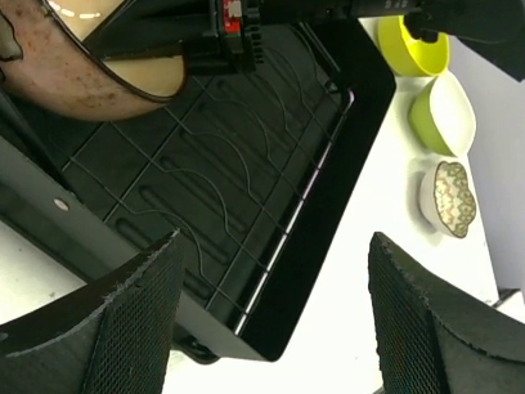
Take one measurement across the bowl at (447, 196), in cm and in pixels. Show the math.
Real span: about 9.7 cm
Edges: (447, 161), (447, 234)
Span in the image = 234 - 161 = 73 px
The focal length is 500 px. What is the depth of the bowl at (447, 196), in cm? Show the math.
Distance = focal length * real span / span in the image = 500 * 9.7 / 73 = 66.4 cm
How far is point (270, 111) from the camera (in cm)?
44.0
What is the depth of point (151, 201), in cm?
35.0
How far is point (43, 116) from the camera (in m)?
0.31
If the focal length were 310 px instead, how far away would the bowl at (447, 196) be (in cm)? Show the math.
Distance = focal length * real span / span in the image = 310 * 9.7 / 73 = 41.2 cm
